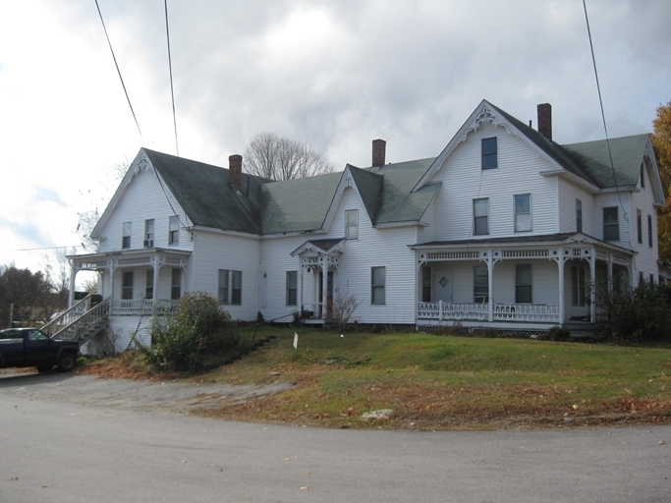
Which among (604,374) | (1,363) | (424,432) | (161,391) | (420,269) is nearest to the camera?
(424,432)

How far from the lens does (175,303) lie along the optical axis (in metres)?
29.8

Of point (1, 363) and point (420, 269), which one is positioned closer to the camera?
point (1, 363)

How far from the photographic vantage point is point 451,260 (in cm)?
2967

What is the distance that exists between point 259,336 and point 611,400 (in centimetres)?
1725

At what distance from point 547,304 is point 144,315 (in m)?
17.5

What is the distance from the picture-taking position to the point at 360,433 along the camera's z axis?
12898 millimetres

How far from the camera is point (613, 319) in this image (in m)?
24.2

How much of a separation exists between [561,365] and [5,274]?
64.2 meters

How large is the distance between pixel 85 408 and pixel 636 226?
2410 centimetres

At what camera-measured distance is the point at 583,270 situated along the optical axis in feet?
95.9

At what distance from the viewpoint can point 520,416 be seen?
1344 centimetres

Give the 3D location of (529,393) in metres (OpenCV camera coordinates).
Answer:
(4.31, 3.16, 14.94)

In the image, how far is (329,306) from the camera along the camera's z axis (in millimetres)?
31500

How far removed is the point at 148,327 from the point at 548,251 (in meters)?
17.4

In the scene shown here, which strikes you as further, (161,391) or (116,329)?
(116,329)

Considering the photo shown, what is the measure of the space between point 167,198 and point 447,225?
13.9 metres

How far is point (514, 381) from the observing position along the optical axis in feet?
53.5

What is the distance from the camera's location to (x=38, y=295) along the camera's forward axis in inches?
2569

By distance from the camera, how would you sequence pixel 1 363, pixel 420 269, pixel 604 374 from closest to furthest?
pixel 604 374 → pixel 1 363 → pixel 420 269

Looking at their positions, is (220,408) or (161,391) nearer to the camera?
(220,408)

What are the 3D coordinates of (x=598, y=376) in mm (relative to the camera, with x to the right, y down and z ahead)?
(6590, 3135, 16797)

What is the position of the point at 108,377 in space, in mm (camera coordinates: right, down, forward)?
(-8487, 4721, 25094)
